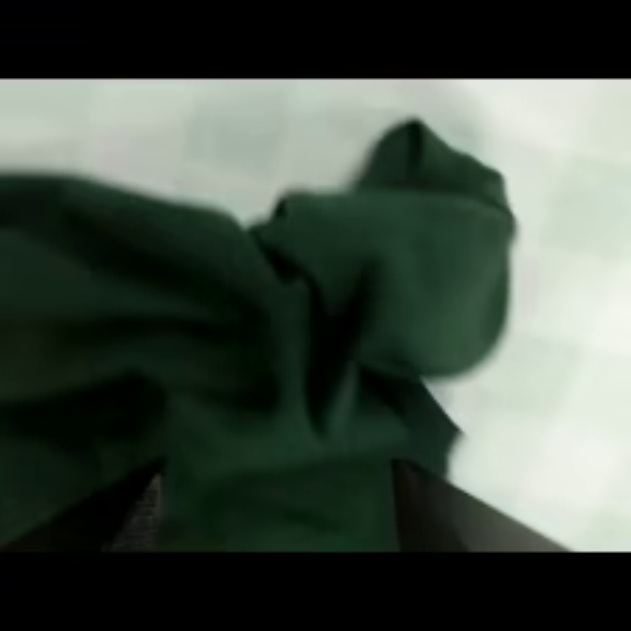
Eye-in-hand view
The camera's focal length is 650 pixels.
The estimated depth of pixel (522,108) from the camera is 26.7 cm.
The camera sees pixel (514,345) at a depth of 29.5 cm.
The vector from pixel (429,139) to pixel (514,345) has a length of 10.1 cm.
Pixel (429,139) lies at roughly 26.3 cm from the camera.
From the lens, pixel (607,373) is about 30.0 cm away.
